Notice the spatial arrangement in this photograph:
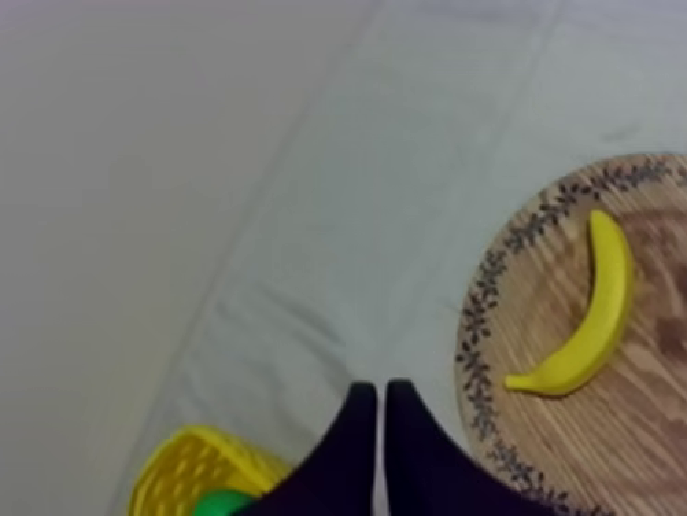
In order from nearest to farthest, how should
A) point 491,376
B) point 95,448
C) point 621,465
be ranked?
point 621,465, point 491,376, point 95,448

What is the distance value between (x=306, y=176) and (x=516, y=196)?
245 millimetres

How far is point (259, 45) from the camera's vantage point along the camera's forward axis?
602 millimetres

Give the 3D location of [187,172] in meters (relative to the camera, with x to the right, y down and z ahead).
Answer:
(-0.177, -0.097, 0.578)

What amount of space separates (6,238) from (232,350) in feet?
0.93

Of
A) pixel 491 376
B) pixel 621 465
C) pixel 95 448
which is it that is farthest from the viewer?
pixel 95 448

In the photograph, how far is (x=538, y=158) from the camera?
47.6 cm

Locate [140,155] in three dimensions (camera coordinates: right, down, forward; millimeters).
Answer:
(-221, -111, 539)

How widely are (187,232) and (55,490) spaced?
344 millimetres

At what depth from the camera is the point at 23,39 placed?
434mm

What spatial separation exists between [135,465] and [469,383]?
1.348 feet

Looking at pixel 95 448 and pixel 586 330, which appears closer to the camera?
pixel 586 330

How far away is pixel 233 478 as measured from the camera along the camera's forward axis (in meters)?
0.46

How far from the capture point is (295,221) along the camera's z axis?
0.60m

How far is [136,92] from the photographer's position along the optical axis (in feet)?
1.71

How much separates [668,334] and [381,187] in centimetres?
32.4

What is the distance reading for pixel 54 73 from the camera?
0.46m

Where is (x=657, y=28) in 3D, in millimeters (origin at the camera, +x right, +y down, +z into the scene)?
(321, -239, 439)

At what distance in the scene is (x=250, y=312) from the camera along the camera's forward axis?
1.952ft

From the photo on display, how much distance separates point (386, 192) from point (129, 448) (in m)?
0.42

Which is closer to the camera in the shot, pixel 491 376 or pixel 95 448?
pixel 491 376

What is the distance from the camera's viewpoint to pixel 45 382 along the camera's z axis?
0.50 m

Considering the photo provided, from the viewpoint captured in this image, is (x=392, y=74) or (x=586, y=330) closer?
(x=586, y=330)
